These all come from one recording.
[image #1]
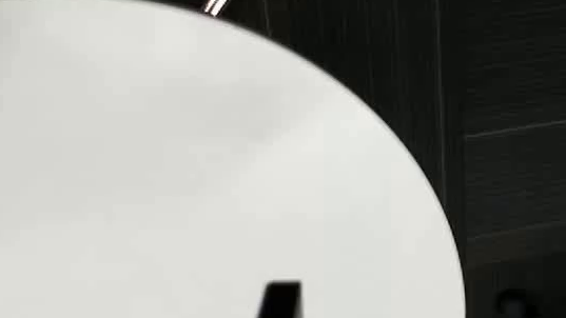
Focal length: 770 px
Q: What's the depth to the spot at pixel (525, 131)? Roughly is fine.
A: 2.0 metres
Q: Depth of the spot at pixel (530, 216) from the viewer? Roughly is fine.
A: 2.1 metres
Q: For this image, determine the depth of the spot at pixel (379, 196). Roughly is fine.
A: 0.6 metres
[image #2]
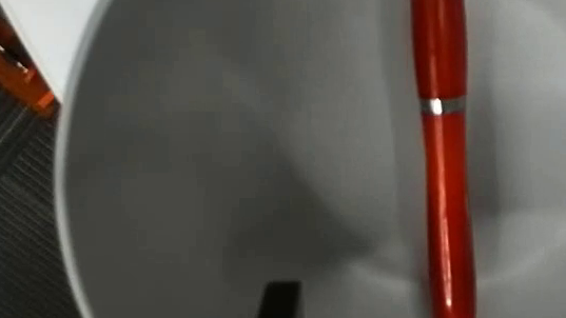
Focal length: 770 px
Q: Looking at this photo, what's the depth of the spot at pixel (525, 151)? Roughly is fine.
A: 0.2 metres
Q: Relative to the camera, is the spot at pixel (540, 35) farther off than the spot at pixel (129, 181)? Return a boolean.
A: true
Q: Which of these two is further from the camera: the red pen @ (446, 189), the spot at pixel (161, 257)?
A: the red pen @ (446, 189)
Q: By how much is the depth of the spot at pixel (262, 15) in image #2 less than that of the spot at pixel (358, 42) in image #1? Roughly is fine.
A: 1.6 metres
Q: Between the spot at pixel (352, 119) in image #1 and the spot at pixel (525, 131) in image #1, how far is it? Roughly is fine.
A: 1.5 metres
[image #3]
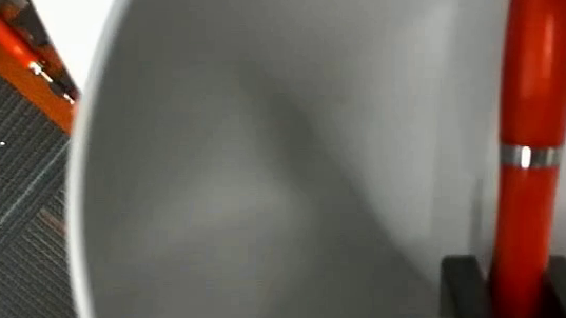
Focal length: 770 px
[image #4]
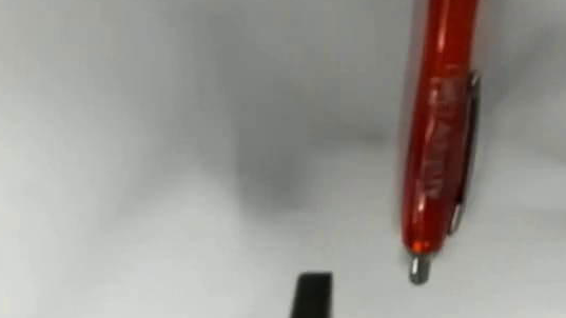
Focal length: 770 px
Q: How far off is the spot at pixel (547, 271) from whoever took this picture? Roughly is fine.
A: 0.2 metres
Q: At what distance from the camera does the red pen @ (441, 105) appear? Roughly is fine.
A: 0.2 metres
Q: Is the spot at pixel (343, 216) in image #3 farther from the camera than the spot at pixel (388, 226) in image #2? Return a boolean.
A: false
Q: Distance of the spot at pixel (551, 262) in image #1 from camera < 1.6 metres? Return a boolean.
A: false
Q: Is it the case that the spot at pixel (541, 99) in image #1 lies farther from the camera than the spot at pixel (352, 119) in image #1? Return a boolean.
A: true
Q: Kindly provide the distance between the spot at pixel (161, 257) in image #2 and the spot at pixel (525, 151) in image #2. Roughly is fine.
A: 0.1 metres
